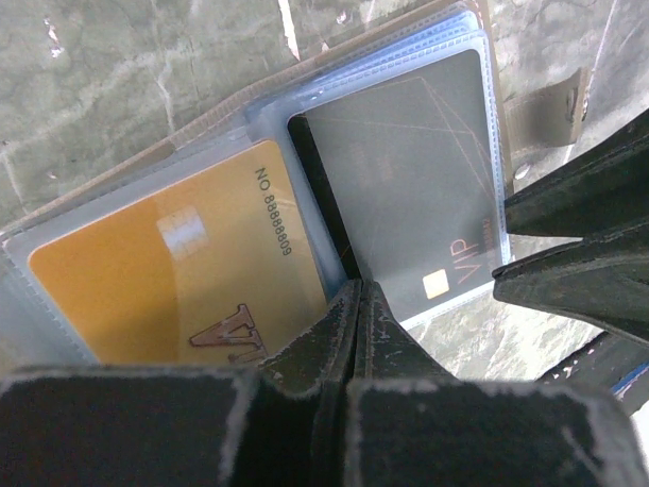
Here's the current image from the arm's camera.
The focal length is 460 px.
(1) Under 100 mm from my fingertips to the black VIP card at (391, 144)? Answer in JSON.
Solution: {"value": true}
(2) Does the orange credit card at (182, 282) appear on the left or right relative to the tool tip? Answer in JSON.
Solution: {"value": "left"}
